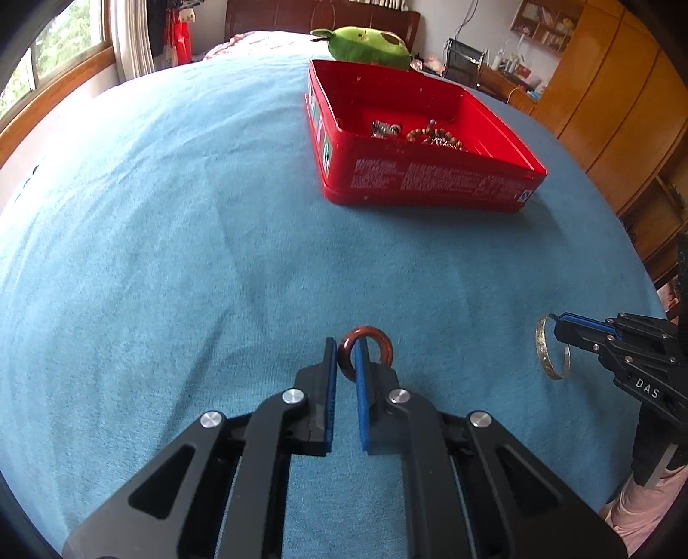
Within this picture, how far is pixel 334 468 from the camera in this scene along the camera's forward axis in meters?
0.133

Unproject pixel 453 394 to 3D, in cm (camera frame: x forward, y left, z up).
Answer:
(16.6, -7.7, -7.9)

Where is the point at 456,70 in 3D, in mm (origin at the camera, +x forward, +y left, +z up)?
(1585, -969, 1850)

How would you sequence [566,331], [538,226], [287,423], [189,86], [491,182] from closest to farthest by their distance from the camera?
1. [287,423]
2. [566,331]
3. [491,182]
4. [538,226]
5. [189,86]

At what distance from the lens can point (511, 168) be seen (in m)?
0.211

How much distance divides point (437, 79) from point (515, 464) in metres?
0.461

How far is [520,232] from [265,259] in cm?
28.5

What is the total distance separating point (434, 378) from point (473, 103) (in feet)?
1.328

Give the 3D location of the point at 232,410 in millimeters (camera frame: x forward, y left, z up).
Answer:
(138, 68, -77)

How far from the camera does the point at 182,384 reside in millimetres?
136

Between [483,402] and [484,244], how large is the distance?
15.3 centimetres

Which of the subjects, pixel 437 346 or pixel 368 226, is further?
pixel 368 226

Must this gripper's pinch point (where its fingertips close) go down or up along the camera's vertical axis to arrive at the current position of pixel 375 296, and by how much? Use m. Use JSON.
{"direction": "up", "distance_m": 0.026}

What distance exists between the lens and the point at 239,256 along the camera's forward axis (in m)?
0.186

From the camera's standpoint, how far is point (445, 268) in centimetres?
21.5

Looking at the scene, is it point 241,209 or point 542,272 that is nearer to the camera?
point 241,209

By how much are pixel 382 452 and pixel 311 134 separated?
311 mm

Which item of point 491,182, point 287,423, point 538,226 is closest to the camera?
point 287,423

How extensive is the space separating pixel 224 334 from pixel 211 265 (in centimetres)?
5.4

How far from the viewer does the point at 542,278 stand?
0.785 feet

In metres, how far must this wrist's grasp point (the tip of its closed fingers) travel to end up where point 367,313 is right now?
0.057

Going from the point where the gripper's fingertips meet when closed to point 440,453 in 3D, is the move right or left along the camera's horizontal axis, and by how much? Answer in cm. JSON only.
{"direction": "right", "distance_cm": 2.3}

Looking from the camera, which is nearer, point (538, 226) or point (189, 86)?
point (538, 226)

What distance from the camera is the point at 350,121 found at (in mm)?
309

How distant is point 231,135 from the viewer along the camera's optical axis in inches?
10.16

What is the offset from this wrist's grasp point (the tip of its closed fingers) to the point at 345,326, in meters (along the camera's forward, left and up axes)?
(0.046, -0.001, 0.006)

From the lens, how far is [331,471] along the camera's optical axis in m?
0.131
